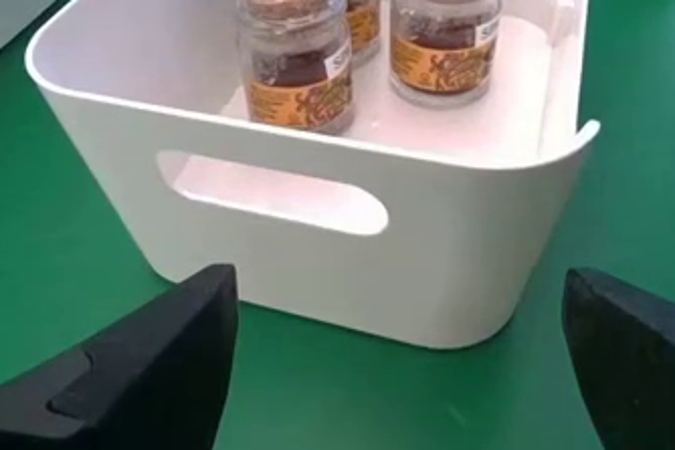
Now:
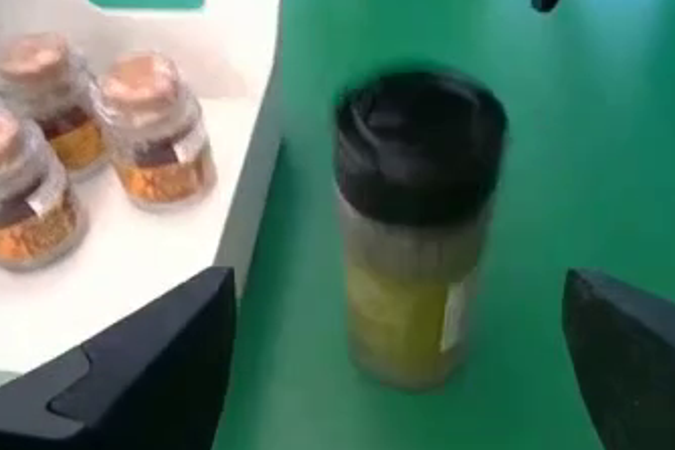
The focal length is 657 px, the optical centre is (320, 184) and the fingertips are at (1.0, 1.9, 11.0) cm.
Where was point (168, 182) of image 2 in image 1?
[456, 70]
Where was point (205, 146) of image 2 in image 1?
[494, 43]
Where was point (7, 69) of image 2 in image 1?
out of view
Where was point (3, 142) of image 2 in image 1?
out of view
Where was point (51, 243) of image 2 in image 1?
[328, 116]
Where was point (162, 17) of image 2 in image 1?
out of view
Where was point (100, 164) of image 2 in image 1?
[372, 50]
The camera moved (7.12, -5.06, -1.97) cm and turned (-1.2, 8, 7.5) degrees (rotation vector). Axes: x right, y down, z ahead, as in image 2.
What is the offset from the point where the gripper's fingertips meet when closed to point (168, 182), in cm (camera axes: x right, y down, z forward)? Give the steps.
In image 1: (456, 70)
Lens distortion: small
Without the rotation = (456, 70) rotated by (1.2, -8, -7.5) degrees = (346, 47)
Disparity in x = 346 − 168 = 178 px
Pixels from centre = 346 − 320 = 26 px
Depth = (focal length × move right − pixels from centre × move ahead) ÷ disparity = (657 × 7.12 − 26 × (-1.97)) ÷ 178 = (4677.84 − (-51.22)) ÷ 178 = 4729.06 ÷ 178 = 26.6 cm
Right of the camera = (x − centre x) × depth ÷ focal length = (168 − 320) × 26.6 ÷ 657 = -6.2 cm
Down from the camera = (y − centre y) × depth ÷ focal length = (182 − 184) × 26.6 ÷ 657 = -0.1 cm
From the fingertips = (right, down, depth) − fingertips = (-6.2, -0.1, 26.6) − (1.0, 1.9, 11.0) = (-7.2, -2.0, 15.6) cm
Would closing now pinch that exact spot? no
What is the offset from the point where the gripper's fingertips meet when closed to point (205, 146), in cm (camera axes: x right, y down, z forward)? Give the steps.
In image 1: (494, 43)
Lens distortion: small
Without the rotation = (494, 43) rotated by (1.2, -8, -7.5) degrees = (379, 17)
Disparity in x = 379 − 205 = 174 px
Pixels from centre = 379 − 320 = 59 px
Depth = (focal length × move right − pixels from centre × move ahead) ÷ disparity = (657 × 7.12 − 59 × (-1.97)) ÷ 174 = (4677.84 − (-116.23)) ÷ 174 = 4794.07 ÷ 174 = 27.6 cm
Right of the camera = (x − centre x) × depth ÷ focal length = (205 − 320) × 27.6 ÷ 657 = -4.8 cm
Down from the camera = (y − centre y) × depth ÷ focal length = (146 − 184) × 27.6 ÷ 657 = -1.6 cm
From the fingertips = (right, down, depth) − fingertips = (-4.8, -1.6, 27.6) − (1.0, 1.9, 11.0) = (-5.8, -3.5, 16.6) cm
Would closing now pinch that exact spot? no
